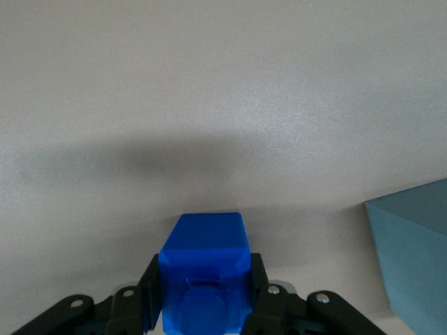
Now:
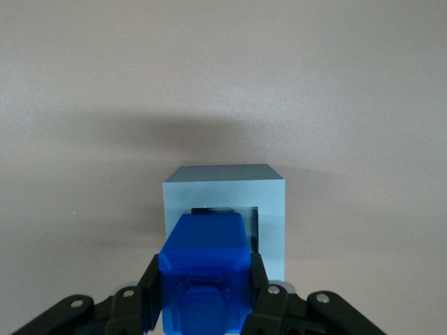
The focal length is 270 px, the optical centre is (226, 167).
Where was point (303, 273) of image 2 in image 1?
out of view
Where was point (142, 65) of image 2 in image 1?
[292, 86]
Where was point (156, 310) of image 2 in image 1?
on the gripper
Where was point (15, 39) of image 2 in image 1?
[123, 95]
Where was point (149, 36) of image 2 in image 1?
[294, 47]
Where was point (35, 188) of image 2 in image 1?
hidden
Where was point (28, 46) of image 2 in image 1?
[140, 99]
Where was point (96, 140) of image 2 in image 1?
[252, 199]
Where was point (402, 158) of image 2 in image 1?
out of view
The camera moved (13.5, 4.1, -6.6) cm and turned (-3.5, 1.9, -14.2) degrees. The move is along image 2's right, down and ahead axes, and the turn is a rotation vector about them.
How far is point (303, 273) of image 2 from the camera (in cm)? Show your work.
Match in image 1: out of view, so can't triangulate
Estimated depth ≈ 28.3 cm
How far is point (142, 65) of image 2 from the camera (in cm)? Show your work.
Match in image 1: (292, 86)
Lens distortion: small
Corrected for the turn = (292, 86) rotated by (3.5, -1.9, 14.2) degrees = (304, 87)
Shift in x = 304 - 142 = 162 px
Pixels from centre = 304 - 226 = 78 px
Depth = (focal length * move right - pixels from centre * move ahead) / shift = (270 * 13.5 - 78 * (-6.6)) / 162 = (3645 - (-514.8)) / 162 = 4159.8 / 162 = 25.7 cm
